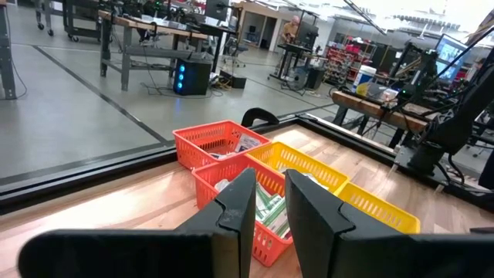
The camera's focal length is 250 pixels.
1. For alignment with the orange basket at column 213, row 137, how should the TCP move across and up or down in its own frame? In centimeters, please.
The alignment correction needed for the orange basket at column 213, row 137 in the gripper frame is 8.4 cm to the left and 11.3 cm down.
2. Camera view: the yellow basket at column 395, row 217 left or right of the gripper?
Aligning the TCP with the yellow basket at column 395, row 217 requires a shift to the right.
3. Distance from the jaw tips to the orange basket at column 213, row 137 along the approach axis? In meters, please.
In the pointing direction, the distance still to close between the jaws and the orange basket at column 213, row 137 is 0.383 m.
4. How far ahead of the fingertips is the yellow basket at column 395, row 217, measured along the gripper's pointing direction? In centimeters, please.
Looking down the gripper's axis, the fingertips are behind the yellow basket at column 395, row 217 by 21.4 cm.
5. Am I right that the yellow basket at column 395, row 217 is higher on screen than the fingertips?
No.
